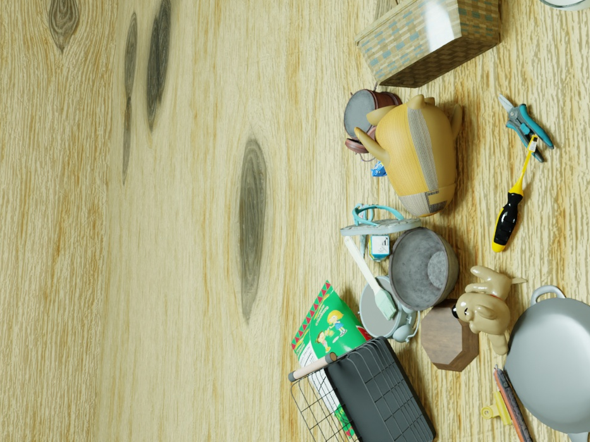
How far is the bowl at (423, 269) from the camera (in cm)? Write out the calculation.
Edges: (421, 227), (421, 310)
Physical size across the line of sight ≈ 14.8 cm
Apparent size = 310 - 227 = 83 px
Focal length ≈ 580 px
Depth = focal length * physical size / apparent size = 580 * 14.8 / 83 = 103.4 cm
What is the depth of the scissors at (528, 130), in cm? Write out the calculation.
Edges: (498, 95), (544, 160)
Physical size across the line of sight ≈ 12.6 cm
Apparent size = sqrt((544 - 498)^2 + (160 - 95)^2) = 80 px
Depth = focal length * physical size / apparent size = 580 * 12.6 / 80 = 91.3 cm
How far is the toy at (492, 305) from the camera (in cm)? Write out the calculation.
Edges: (520, 277), (496, 354)
Physical size across the line of sight ≈ 12.6 cm
Apparent size = sqrt((520 - 496)^2 + (354 - 277)^2) = 81 px
Depth = focal length * physical size / apparent size = 580 * 12.6 / 81 = 90.2 cm
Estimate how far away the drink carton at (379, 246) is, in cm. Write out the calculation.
Edges: (378, 235), (378, 261)
Physical size across the line of sight ≈ 5.0 cm
Apparent size = 261 - 235 = 26 px
Depth = focal length * physical size / apparent size = 580 * 5.0 / 26 = 111.5 cm
